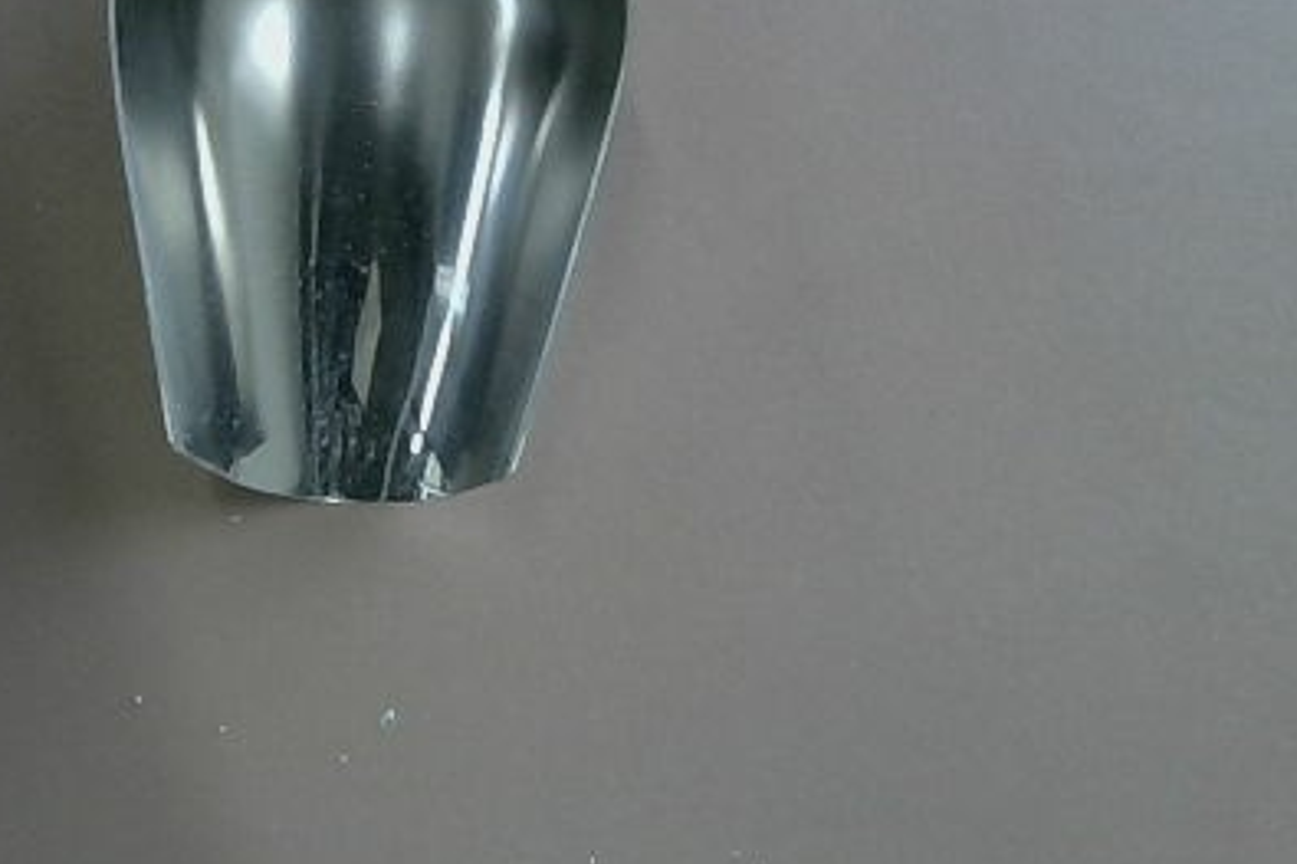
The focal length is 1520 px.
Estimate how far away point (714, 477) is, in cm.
32.9
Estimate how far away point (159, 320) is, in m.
0.292
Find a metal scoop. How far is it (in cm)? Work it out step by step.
Location: (369, 4)
Edges: (113, 18), (625, 18)
Span in the image = 625 - 113 = 512 px
Actual span ≈ 9.5 cm
Depth = focal length · actual span / span in the image = 1520 · 9.5 / 512 = 28.2 cm
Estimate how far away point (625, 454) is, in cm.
32.8
